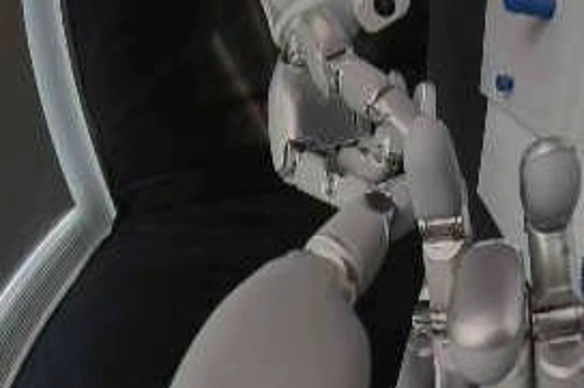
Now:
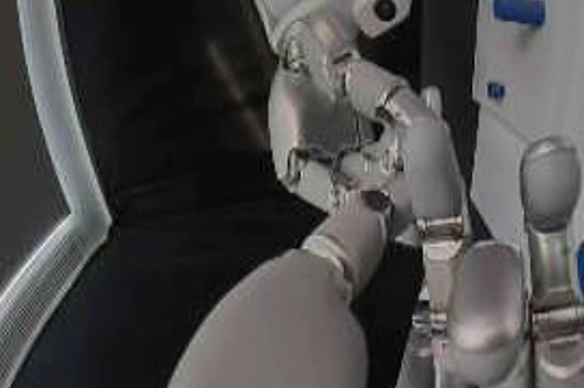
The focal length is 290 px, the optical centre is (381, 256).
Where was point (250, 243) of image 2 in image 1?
[253, 237]
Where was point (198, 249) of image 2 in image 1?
[201, 243]
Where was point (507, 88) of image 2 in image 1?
[516, 82]
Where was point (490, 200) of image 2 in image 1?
[497, 196]
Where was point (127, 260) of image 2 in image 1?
[130, 254]
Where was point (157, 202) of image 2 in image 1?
[160, 196]
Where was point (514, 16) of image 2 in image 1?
[523, 8]
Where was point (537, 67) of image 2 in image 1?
[547, 60]
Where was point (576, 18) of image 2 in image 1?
out of view
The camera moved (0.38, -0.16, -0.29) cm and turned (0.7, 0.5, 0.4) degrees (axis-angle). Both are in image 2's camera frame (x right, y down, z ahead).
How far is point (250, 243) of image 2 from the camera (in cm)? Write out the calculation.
Same point in image 1: (253, 237)
Lens distortion: too large to triangulate
Depth by eye: about 116.4 cm
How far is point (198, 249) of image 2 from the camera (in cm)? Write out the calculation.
Same point in image 1: (201, 243)
Lens distortion: too large to triangulate
Depth by eye: about 114.3 cm
